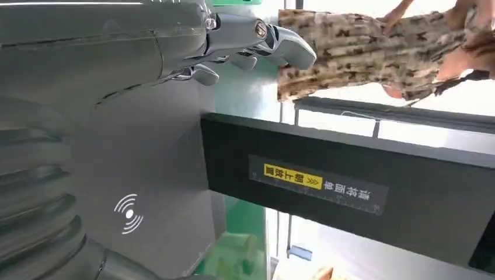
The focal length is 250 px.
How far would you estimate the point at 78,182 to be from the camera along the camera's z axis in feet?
0.78

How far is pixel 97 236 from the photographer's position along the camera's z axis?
26.0 centimetres
